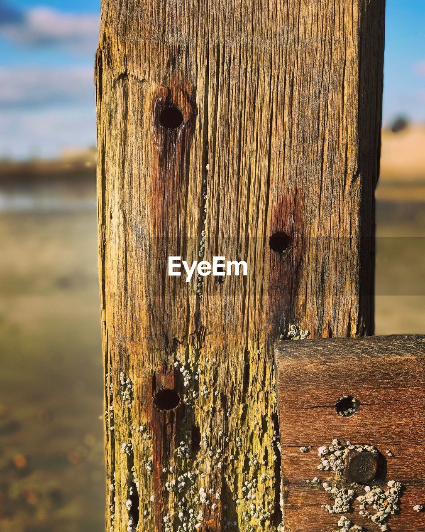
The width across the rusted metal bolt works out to 30 mm.
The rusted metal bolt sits 537 mm from the camera.
